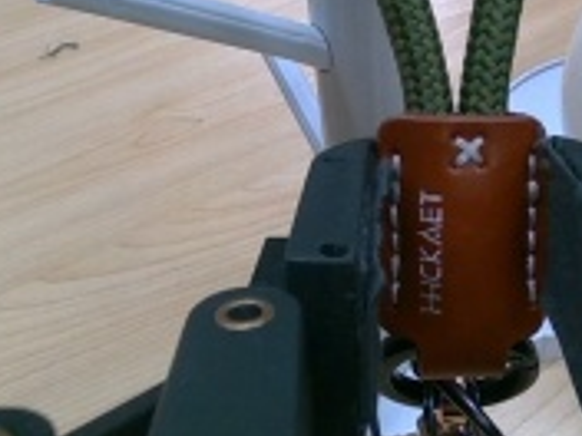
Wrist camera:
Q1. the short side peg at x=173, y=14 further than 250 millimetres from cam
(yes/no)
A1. no

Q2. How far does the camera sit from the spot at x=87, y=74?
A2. 363 millimetres

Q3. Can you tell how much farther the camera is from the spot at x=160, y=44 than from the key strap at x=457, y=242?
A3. 283 millimetres

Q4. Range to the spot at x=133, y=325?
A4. 264 millimetres

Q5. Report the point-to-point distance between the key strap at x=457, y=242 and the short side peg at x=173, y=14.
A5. 58 millimetres

